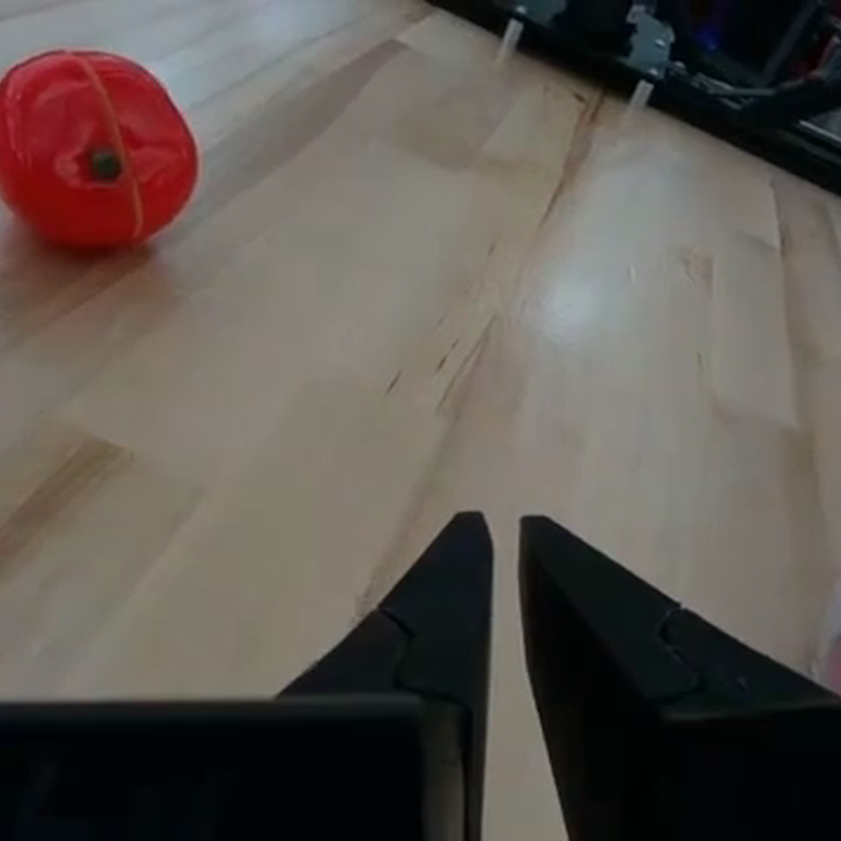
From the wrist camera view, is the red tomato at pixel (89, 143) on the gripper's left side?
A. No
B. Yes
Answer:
B
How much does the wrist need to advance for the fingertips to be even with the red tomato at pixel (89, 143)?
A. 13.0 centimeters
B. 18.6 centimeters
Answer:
A
